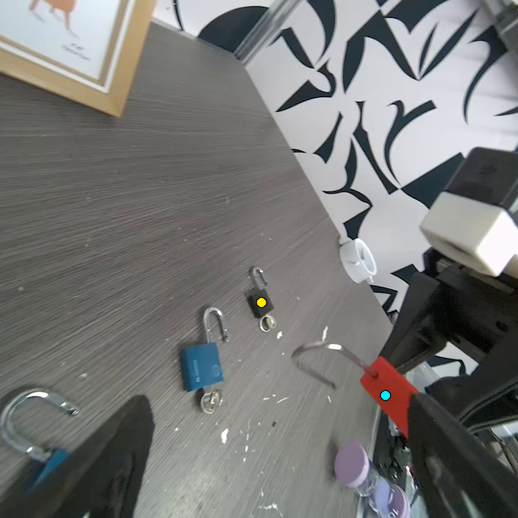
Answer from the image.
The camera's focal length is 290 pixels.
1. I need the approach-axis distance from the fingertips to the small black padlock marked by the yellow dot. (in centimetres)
24 cm
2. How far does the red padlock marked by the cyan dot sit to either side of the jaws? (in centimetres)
right: 6 cm
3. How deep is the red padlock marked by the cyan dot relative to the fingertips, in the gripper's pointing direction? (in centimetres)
5 cm
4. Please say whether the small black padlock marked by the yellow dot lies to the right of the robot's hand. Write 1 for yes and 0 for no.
0
